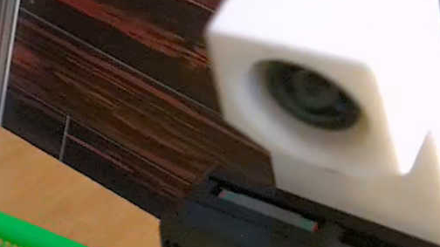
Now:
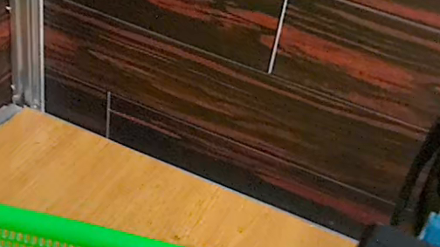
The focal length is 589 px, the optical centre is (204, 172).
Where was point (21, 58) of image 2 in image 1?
out of view
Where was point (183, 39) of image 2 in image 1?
[148, 72]
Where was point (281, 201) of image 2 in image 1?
out of view
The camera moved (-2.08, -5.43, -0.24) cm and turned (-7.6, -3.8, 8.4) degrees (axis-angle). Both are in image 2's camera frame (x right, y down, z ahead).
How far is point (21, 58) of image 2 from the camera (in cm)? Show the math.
Match in image 1: out of view, so can't triangulate
Estimated depth ≈ 85.0 cm
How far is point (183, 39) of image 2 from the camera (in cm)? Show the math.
Match in image 1: (148, 72)
Lens distortion: small, but non-square pixels can throw off triangulation
Estimated depth ≈ 75.2 cm
